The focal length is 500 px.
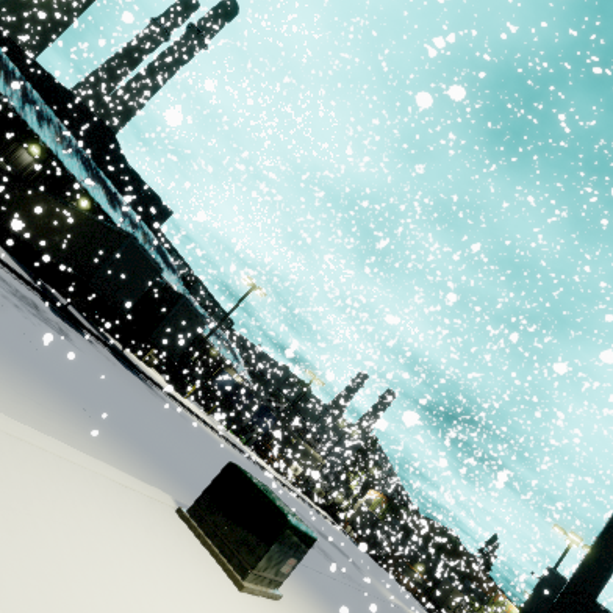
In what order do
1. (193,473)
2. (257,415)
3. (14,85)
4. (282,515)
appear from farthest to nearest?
1. (257,415)
2. (193,473)
3. (14,85)
4. (282,515)

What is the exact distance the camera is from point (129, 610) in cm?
365

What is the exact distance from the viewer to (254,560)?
6.56 metres

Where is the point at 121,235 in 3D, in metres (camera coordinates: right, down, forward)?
(-8.12, -3.06, 21.00)

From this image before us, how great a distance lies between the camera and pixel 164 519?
637 centimetres

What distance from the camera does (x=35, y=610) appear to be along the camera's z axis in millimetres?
2751

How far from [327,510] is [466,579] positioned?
20.9m

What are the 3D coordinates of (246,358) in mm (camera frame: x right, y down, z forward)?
(-8189, 6899, 64724)

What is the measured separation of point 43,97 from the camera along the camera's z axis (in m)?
29.7

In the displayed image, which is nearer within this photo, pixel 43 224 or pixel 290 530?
pixel 290 530

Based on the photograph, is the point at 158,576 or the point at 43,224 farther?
the point at 43,224

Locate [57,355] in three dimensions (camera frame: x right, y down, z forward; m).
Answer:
(-6.34, 1.26, 12.04)

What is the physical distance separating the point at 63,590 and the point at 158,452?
8969 millimetres

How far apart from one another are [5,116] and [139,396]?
70.6ft

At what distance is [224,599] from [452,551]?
7667cm

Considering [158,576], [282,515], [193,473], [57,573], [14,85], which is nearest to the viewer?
[57,573]

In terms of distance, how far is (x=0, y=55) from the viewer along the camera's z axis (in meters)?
26.2

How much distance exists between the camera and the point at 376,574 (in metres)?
41.3

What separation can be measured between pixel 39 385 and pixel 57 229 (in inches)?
667

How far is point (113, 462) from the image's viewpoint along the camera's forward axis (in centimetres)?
788

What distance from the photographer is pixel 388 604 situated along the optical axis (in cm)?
2258

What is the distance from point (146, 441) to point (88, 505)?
7348 mm

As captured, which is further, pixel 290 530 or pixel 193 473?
pixel 193 473
